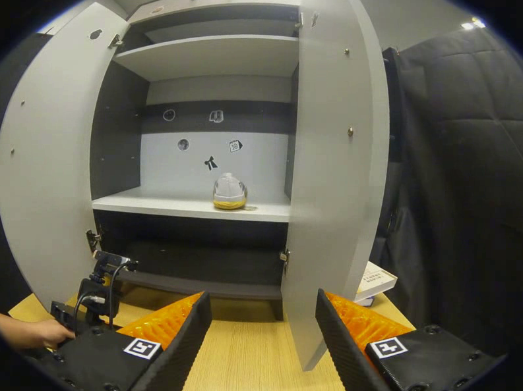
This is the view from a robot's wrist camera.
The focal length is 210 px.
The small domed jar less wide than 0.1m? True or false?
true

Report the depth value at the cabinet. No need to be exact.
about 0.42m

